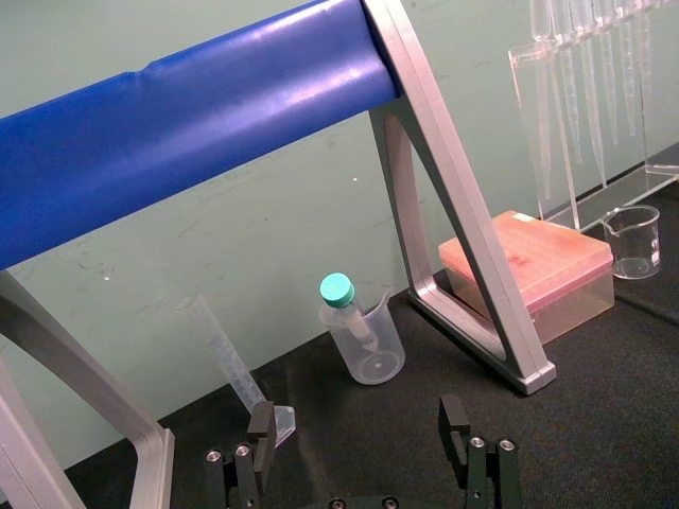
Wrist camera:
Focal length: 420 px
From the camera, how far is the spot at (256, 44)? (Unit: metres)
0.243 metres
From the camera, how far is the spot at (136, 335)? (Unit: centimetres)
67.7 centimetres
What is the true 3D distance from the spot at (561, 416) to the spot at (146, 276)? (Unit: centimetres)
59.3 centimetres
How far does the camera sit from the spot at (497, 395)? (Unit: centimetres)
28.1 centimetres
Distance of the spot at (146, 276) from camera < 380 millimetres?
no
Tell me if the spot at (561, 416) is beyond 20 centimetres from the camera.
yes
